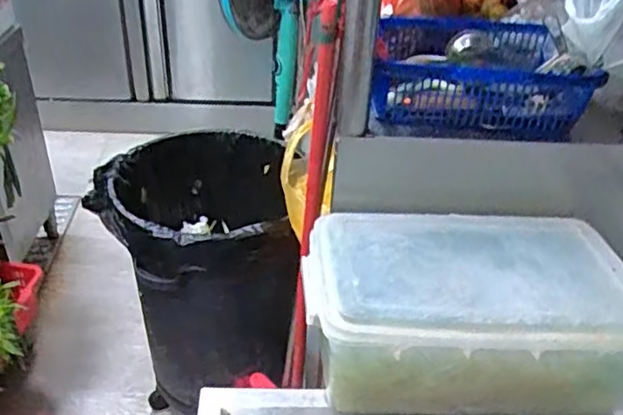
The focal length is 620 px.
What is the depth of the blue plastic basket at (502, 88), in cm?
99.8
